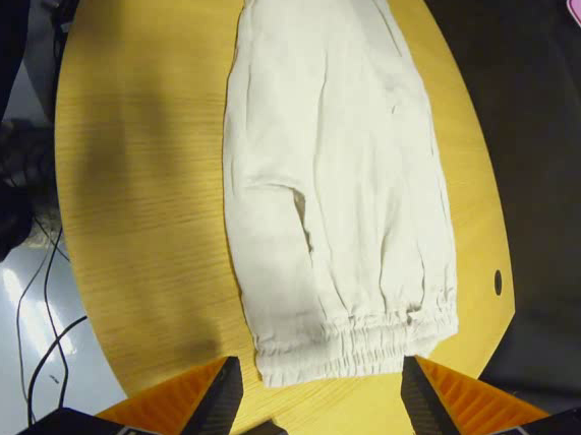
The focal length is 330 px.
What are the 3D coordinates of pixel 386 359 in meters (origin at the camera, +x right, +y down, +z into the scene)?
(0.076, 0.133, 0.236)

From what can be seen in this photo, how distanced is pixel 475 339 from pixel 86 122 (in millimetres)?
553

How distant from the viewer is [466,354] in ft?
1.265

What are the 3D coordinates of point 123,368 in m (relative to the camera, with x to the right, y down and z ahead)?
(-0.087, 0.086, 0.134)

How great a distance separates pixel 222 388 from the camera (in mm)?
111

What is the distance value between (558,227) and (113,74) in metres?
0.773

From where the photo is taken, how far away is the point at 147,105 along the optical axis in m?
0.164

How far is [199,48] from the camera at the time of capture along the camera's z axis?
0.621ft

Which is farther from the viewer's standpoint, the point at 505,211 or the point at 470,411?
the point at 505,211

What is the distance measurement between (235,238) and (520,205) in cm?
66.8

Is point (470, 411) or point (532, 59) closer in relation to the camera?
point (470, 411)

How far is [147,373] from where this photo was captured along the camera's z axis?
141mm

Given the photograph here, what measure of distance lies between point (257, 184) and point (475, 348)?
45.4 centimetres

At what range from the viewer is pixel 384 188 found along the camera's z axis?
270 millimetres

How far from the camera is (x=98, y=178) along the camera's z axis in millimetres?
144

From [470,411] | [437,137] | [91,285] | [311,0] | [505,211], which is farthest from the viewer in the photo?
[505,211]

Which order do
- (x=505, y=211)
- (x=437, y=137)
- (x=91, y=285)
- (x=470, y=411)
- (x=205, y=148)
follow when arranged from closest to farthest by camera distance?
(x=470, y=411)
(x=91, y=285)
(x=205, y=148)
(x=437, y=137)
(x=505, y=211)

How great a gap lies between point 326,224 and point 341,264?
3.4cm

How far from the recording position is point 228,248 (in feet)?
0.612

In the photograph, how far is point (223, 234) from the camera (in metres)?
0.186

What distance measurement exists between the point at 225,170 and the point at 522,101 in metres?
0.665

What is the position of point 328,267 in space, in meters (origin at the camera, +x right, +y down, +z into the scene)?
(0.025, 0.039, 0.218)

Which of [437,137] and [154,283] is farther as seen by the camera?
[437,137]
